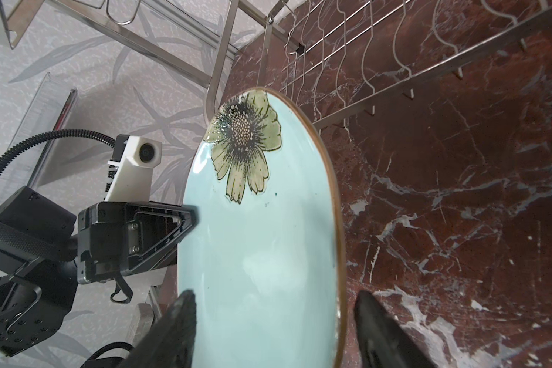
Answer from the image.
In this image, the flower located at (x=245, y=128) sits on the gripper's left.
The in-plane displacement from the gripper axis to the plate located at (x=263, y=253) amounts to 4 mm left and 33 mm down.
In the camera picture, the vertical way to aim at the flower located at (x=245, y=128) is up.
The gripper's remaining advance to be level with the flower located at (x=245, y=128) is 104 mm.
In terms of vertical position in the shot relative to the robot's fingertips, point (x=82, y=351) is further down.
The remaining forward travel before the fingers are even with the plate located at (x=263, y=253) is 54 mm.
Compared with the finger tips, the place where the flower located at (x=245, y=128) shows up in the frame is higher.
